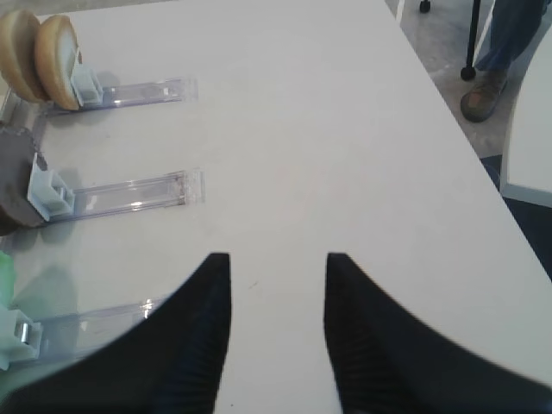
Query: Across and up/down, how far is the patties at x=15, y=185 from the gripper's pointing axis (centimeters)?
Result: Move 20.7 centimeters left and 4.3 centimeters down.
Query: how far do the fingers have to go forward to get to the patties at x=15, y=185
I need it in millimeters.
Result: Roughly 218 millimeters ahead of the tips.
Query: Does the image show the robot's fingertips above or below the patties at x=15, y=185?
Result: The robot's fingertips appear below the patties at x=15, y=185 in the image.
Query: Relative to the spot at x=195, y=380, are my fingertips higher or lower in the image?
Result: The fingertips are higher in the image.
